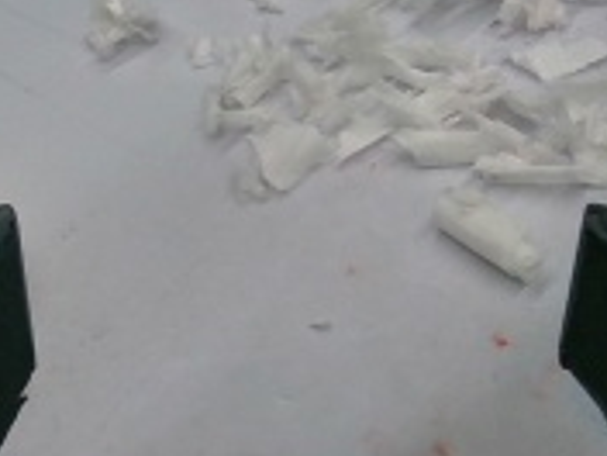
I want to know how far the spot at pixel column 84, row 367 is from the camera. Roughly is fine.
19 centimetres

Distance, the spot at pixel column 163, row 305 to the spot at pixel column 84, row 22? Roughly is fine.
16 centimetres

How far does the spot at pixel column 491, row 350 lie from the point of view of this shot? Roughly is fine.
17 centimetres

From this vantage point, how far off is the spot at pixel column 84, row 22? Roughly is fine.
31 centimetres

